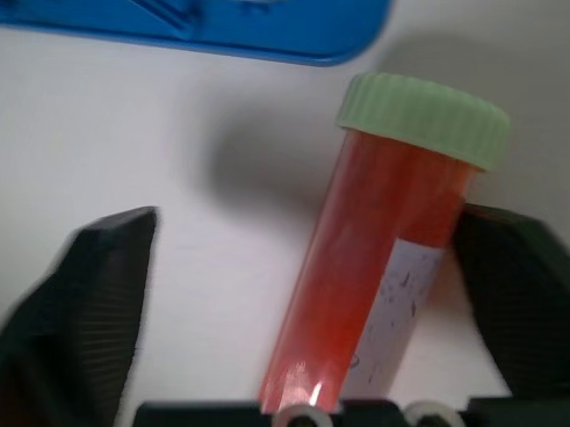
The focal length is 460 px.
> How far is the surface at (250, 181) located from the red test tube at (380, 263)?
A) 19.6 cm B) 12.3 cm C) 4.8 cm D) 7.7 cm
C) 4.8 cm
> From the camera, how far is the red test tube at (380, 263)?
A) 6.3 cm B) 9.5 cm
B) 9.5 cm
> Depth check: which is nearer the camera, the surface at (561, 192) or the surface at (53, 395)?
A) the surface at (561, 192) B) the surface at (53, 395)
B) the surface at (53, 395)
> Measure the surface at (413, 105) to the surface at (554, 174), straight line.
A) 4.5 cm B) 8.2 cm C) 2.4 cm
A) 4.5 cm
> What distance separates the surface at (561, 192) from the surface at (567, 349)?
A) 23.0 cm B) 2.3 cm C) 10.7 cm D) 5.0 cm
D) 5.0 cm
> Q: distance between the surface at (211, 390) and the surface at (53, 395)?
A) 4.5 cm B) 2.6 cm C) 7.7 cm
C) 7.7 cm
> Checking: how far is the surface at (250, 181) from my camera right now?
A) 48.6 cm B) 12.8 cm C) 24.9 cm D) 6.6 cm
B) 12.8 cm
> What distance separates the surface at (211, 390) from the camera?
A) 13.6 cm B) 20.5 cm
A) 13.6 cm
